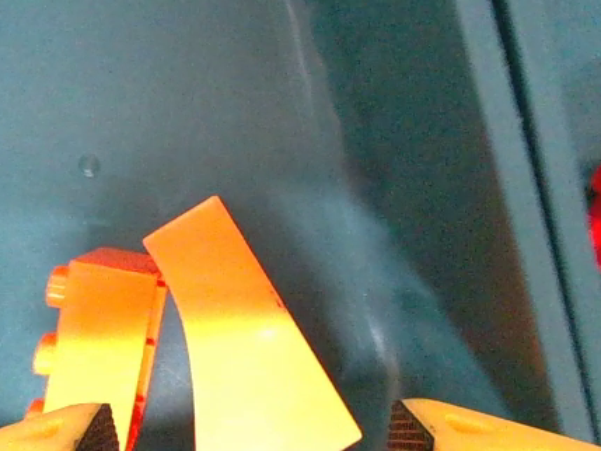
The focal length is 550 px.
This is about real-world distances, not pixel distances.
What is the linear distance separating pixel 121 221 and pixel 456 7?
98 millimetres

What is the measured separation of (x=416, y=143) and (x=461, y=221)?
0.020 meters

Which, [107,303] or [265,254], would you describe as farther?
[265,254]

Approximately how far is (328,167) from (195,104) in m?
0.040

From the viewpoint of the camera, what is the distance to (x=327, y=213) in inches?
5.94

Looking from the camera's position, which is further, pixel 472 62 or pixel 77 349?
pixel 77 349

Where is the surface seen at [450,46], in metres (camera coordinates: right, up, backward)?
(0.025, 0.030, -0.095)

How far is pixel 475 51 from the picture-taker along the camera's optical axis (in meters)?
0.089

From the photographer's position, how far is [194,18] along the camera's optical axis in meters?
0.144

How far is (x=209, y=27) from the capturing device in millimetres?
145

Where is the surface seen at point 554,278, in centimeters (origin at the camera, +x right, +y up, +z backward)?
(4.1, -0.8, -9.2)

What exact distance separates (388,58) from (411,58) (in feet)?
0.034

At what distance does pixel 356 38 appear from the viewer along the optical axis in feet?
0.435

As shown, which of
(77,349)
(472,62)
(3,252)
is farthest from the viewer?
(3,252)

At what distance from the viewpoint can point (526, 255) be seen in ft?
0.300

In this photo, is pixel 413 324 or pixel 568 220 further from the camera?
pixel 413 324

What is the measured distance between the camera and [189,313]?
11.6cm

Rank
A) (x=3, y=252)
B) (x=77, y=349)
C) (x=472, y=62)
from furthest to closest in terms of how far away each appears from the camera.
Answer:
(x=3, y=252) → (x=77, y=349) → (x=472, y=62)

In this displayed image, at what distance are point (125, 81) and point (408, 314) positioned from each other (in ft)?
0.315

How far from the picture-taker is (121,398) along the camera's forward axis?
0.115 m

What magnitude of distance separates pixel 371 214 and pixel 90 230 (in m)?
0.075

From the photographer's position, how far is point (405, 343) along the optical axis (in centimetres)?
14.7

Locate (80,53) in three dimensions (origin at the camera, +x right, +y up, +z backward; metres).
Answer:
(-0.059, 0.046, -0.141)
